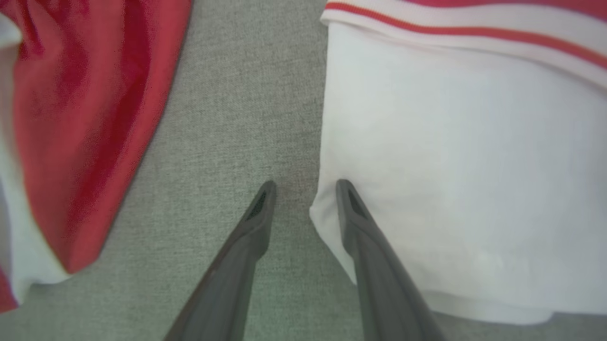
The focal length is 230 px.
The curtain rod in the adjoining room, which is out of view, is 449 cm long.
### Give the depth of the surface at (129, 79) relative to the camera. (in meters) Format: JSON
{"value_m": 0.113}

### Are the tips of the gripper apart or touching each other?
The tips of the gripper are apart.

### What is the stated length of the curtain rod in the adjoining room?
The curtain rod is stated to be 449 cm long.

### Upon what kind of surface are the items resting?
A grey, textured surface

### Measure the straight-line distance from the surface at (535, 112) to the point located at (450, 166). (in meters) Format: JSON
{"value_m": 0.041}

### Distance of the surface at (279, 149) relative to the surface at (394, 117)? (in meters) Format: JSON
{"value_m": 0.054}

### depth from camera for the point located at (450, 166)
(in meters) Format: JSON
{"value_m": 0.096}

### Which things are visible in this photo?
Red and white pieces of cloth and two dark gripper fingers are visible.

